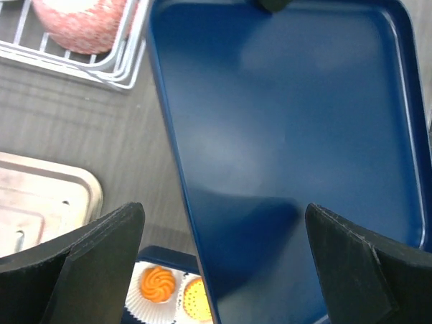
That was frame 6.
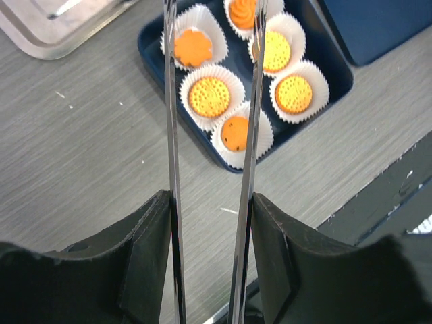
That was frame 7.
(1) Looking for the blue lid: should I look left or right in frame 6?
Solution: right
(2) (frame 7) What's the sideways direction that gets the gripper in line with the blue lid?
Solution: right
